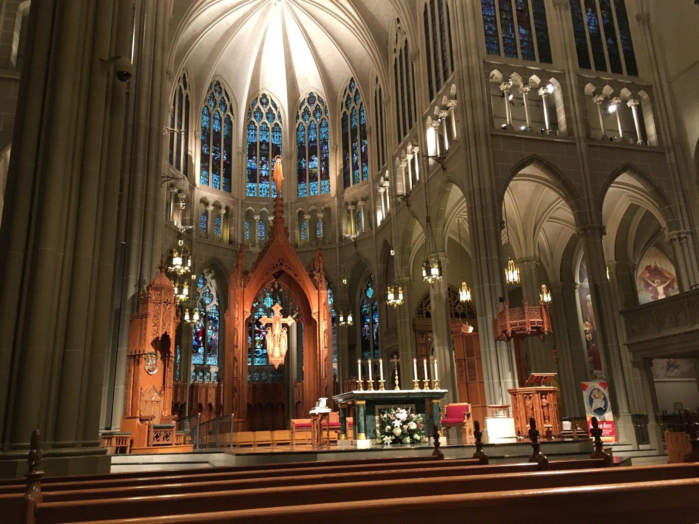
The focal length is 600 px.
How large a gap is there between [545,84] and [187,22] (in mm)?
13768

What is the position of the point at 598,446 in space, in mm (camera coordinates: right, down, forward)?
(2019, 1496, 4871)

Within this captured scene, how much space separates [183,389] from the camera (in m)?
23.8

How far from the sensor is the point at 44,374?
705cm

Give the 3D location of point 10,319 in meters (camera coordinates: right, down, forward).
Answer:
(-4.01, 0.68, 7.11)

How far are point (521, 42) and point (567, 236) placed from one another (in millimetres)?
8966

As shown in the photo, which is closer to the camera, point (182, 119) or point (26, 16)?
point (26, 16)

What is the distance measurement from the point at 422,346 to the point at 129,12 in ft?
57.8

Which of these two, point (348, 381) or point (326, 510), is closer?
point (326, 510)

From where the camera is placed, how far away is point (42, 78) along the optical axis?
812 centimetres

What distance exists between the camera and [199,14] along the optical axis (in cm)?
2453

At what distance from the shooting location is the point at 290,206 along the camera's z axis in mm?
29562

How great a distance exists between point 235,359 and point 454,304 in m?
11.4

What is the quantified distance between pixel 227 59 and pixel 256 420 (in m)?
16.9

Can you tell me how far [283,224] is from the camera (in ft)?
65.5

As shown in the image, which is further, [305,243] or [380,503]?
[305,243]

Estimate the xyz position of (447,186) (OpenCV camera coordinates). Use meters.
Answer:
(3.23, -2.49, 19.69)

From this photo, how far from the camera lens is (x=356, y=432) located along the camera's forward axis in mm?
12430

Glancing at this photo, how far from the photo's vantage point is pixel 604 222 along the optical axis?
23375 millimetres

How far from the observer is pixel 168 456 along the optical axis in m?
11.3

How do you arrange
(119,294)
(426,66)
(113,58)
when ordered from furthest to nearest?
1. (426,66)
2. (119,294)
3. (113,58)

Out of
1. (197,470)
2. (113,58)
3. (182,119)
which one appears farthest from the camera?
(182,119)

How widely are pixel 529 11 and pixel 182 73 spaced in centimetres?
1503
